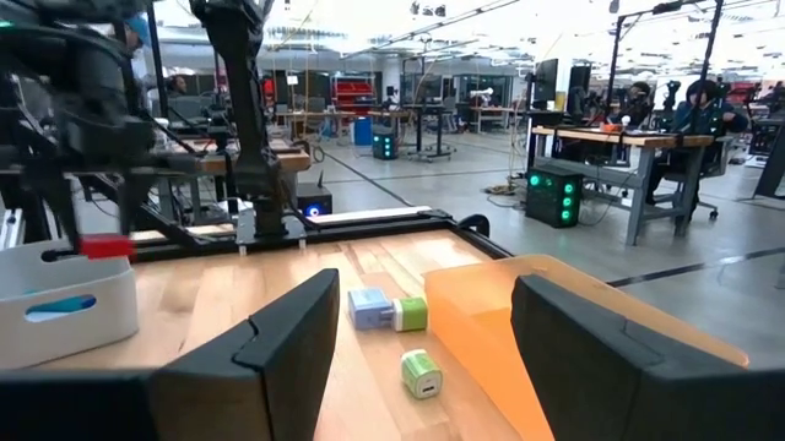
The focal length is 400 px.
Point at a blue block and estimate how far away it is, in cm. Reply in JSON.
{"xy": [369, 304], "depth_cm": 48.5}
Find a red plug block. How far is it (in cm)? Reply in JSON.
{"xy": [102, 245], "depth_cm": 38.6}
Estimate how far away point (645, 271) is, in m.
2.67
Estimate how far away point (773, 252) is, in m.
2.99
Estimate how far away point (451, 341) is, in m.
0.43
